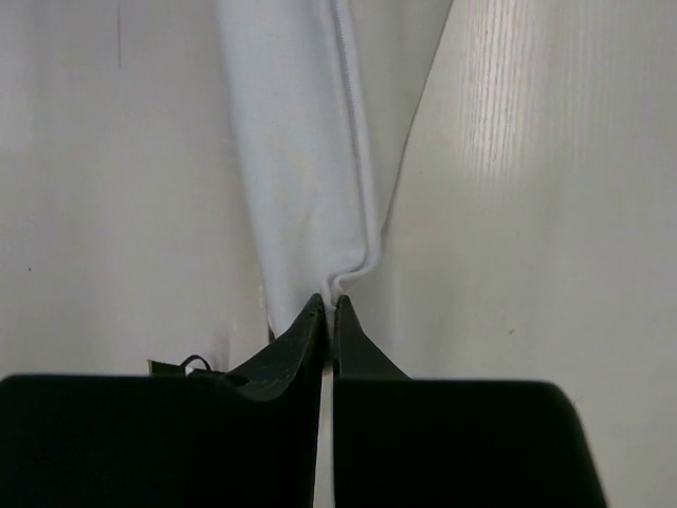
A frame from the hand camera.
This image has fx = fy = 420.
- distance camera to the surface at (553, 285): 31.6 centimeters
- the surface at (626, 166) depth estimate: 29.5 centimeters
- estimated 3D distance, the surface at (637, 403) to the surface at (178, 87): 46.0 centimeters
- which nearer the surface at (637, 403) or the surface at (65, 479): the surface at (65, 479)
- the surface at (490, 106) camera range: 31.4 centimeters
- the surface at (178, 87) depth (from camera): 37.2 centimeters
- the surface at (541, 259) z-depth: 31.6 centimeters
